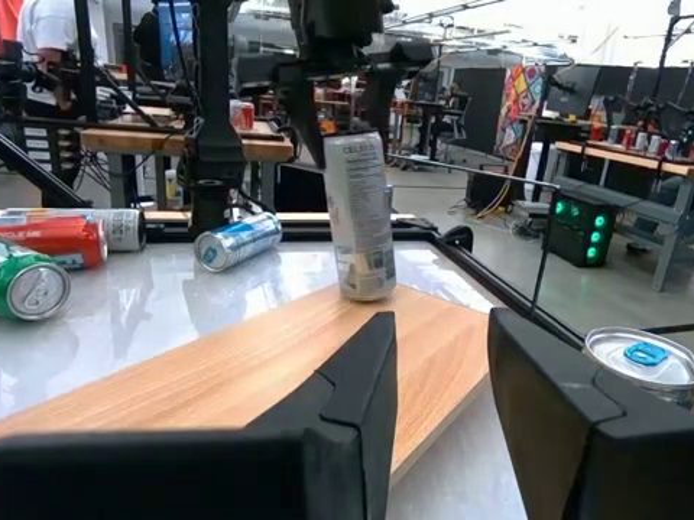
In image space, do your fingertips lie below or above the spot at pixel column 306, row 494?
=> above
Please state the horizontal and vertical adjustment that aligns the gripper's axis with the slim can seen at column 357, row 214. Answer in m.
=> left 0.044 metres; down 0.056 metres
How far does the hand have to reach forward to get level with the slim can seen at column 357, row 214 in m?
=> 0.324 metres
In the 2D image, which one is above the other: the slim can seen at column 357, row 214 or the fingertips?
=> the slim can seen at column 357, row 214
